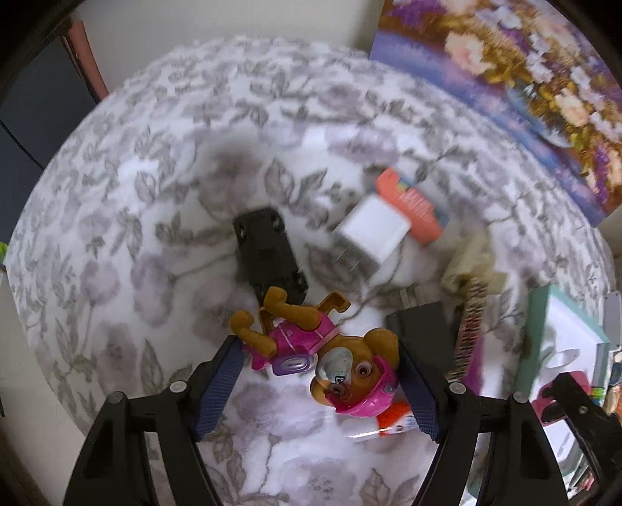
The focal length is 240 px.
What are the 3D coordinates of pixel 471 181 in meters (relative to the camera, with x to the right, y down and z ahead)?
(0.172, -0.101, 0.208)

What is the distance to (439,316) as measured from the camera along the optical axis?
0.14m

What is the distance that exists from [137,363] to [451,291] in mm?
264

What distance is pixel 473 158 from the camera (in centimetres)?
21.1

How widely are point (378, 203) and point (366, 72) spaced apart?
0.892 feet

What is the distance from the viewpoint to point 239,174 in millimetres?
194

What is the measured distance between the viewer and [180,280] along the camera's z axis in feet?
0.55

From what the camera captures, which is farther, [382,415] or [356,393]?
[382,415]

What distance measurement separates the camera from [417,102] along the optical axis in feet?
0.81

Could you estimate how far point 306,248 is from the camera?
0.18 metres

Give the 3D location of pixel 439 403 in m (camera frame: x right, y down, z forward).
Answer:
(0.041, 0.042, 0.062)

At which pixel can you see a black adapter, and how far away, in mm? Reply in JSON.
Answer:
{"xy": [420, 327], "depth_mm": 142}

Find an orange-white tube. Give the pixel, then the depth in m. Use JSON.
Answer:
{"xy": [388, 422], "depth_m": 0.131}

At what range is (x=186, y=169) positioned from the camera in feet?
0.63

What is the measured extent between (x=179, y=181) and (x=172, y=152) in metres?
0.05

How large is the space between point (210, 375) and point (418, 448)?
0.17 metres

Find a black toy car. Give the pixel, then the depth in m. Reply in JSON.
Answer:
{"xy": [268, 249], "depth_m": 0.151}

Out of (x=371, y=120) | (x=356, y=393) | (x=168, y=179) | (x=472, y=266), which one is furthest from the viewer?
(x=371, y=120)

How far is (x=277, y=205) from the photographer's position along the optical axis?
188 millimetres

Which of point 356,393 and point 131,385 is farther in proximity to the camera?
point 131,385
